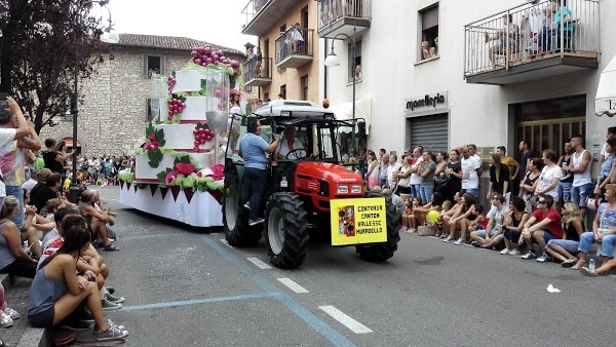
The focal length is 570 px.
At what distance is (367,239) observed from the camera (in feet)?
26.0

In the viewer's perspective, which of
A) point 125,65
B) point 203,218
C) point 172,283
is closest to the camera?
point 172,283

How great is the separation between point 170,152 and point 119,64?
3214cm

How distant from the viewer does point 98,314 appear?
198 inches

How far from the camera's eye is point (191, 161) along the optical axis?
12656 millimetres

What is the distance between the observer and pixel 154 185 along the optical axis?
13742 mm

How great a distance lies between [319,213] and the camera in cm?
816

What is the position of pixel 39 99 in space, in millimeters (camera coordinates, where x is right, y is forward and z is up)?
(-7379, 15539, 2046)

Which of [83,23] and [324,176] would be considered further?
[83,23]

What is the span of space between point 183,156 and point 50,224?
510 cm

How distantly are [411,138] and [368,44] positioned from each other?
14.2ft

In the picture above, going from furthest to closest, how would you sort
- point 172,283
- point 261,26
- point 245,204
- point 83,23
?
point 261,26
point 83,23
point 245,204
point 172,283

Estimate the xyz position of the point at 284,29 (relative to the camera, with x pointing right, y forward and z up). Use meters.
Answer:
(-1.17, 28.62, 7.30)

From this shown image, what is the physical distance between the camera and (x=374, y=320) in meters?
5.50

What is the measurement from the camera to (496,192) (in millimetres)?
12070

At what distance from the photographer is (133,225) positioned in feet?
43.9

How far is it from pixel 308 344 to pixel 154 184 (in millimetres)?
9665

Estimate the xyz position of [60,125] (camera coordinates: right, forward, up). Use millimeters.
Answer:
(-17939, 40906, 3454)

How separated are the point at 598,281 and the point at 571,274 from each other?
503mm

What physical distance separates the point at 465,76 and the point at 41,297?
1126 centimetres

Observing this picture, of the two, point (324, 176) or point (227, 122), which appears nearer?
point (324, 176)

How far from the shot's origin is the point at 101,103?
41719 millimetres
